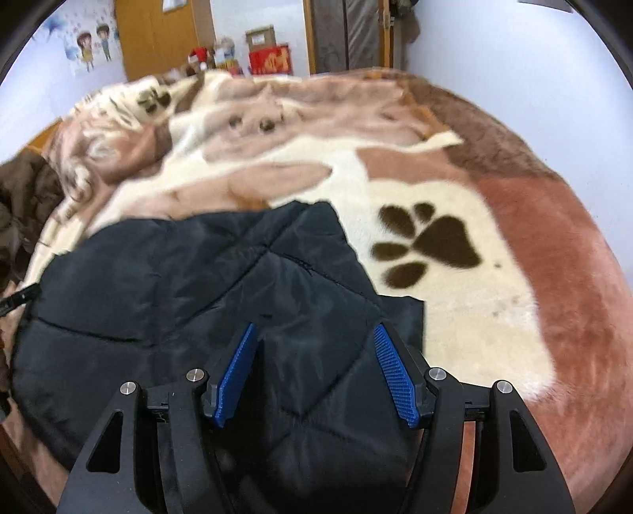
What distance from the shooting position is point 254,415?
0.105 m

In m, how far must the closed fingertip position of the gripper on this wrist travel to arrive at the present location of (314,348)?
0.010

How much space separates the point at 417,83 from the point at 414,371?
0.720 m

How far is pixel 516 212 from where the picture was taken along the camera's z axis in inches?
8.56

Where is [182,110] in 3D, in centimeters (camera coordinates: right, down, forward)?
(-38.5, -44.8, 52.3)

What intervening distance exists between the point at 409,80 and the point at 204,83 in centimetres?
61.2

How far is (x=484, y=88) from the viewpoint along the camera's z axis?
0.872 metres

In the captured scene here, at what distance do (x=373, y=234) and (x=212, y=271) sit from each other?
176mm

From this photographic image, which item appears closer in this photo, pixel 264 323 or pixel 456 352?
pixel 264 323

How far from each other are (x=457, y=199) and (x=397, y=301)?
0.185 metres

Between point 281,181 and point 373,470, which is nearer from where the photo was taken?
point 373,470

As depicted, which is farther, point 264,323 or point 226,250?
point 226,250

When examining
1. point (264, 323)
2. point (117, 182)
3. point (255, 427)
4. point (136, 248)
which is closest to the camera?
point (255, 427)

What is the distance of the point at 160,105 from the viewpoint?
0.500 m

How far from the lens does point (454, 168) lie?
0.970 feet

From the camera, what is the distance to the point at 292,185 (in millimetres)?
326

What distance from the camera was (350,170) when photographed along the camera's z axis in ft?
1.088

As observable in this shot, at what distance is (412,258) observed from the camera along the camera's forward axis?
0.771ft

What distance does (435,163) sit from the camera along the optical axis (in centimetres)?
31.5

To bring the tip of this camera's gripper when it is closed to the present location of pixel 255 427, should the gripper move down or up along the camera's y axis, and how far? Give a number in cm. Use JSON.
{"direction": "down", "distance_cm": 4.6}

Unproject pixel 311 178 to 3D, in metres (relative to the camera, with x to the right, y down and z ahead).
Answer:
(-0.004, -0.121, 0.329)

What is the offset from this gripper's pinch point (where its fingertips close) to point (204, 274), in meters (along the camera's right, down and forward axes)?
(-0.071, -0.030, 0.013)

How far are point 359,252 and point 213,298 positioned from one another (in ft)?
0.523

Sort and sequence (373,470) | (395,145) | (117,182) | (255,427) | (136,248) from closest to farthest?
(373,470) < (255,427) < (136,248) < (395,145) < (117,182)

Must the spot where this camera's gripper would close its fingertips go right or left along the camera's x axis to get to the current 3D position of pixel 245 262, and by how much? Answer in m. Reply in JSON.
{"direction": "left", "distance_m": 0.044}

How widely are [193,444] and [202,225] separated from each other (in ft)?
0.488

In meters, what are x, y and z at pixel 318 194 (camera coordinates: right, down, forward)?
(0.005, -0.092, 0.306)
